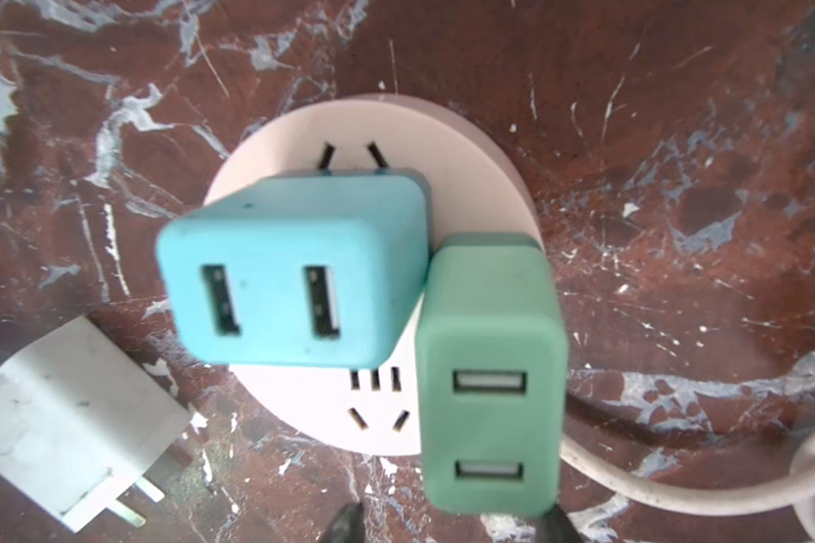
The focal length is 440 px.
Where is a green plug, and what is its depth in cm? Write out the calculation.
Position in the image: (489, 331)
Edge pixels: (418, 375), (565, 375)
Apparent span = 565 - 418 = 147 px
Real span ≈ 2.5 cm
Distance from the camera = focal length * real span / apparent span = 440 * 2.5 / 147 = 7.5 cm
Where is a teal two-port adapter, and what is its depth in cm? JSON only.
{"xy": [292, 268], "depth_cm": 7.2}
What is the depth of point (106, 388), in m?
0.16
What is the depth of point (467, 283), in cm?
8.3
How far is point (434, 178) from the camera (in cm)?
10.8
